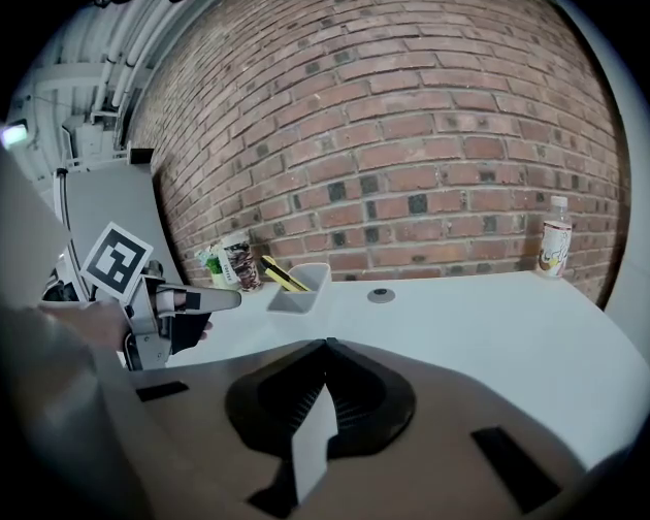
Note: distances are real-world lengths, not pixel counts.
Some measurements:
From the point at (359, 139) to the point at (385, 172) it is 0.094 meters.
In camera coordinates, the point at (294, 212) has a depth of 0.410 meters.
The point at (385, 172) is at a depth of 0.302 meters.
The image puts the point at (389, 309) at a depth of 0.270 meters.
